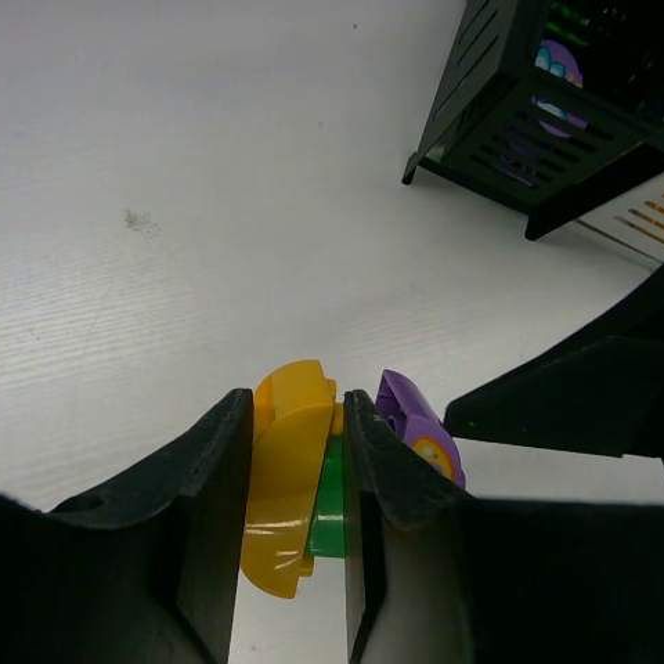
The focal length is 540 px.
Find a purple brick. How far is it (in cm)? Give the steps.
Position in the image: (418, 429)
Edge pixels: (381, 380), (466, 481)
Apparent span = sqrt((466 - 381)^2 + (481 - 380)^2) = 132 px
True span ≈ 3.8 cm
Depth = focal length * true span / apparent span = 540 * 3.8 / 132 = 15.5 cm
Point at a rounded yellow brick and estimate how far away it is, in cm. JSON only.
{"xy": [289, 471], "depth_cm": 14.4}
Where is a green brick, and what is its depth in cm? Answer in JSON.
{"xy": [329, 500], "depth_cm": 14.9}
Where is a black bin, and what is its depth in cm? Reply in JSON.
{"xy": [554, 98], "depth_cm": 26.4}
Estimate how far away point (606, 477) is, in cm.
37.4
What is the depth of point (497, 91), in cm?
27.5
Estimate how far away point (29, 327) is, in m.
0.313
